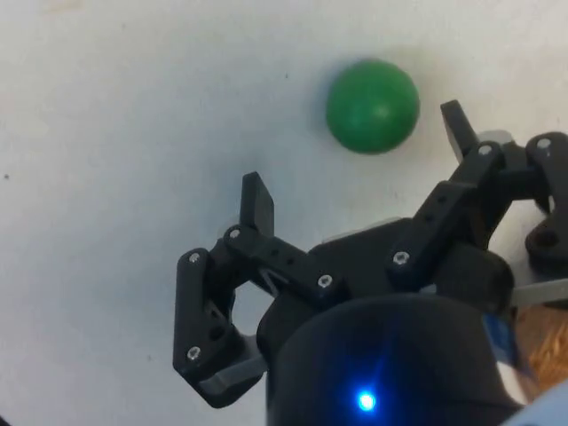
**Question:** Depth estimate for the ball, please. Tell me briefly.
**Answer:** In this image, the depth of the ball is roughly 236 mm.

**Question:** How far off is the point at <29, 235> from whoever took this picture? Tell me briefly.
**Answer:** The point at <29, 235> is at a depth of 351 mm.

